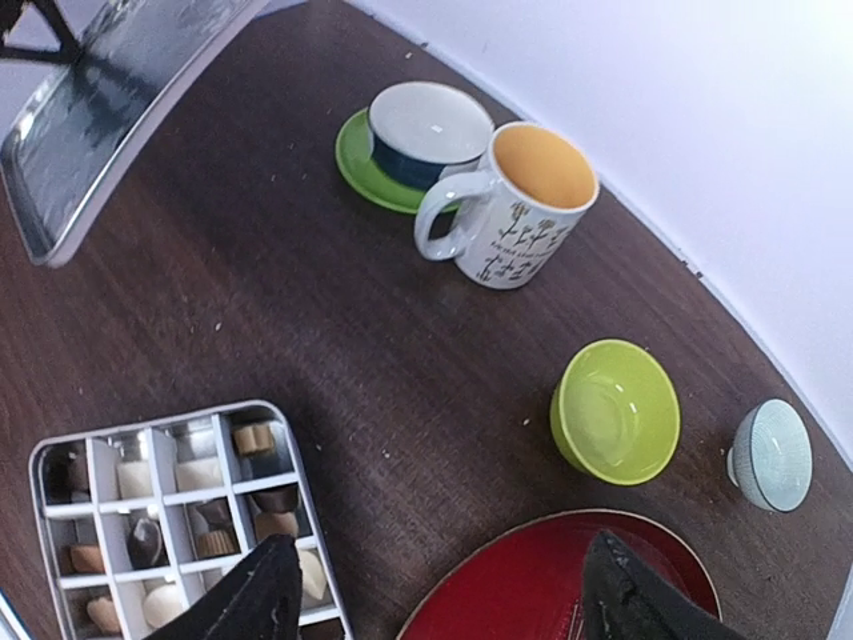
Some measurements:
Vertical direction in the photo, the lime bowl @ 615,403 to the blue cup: up.
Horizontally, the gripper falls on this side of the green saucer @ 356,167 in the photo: right
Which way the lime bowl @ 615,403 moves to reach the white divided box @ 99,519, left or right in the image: left.
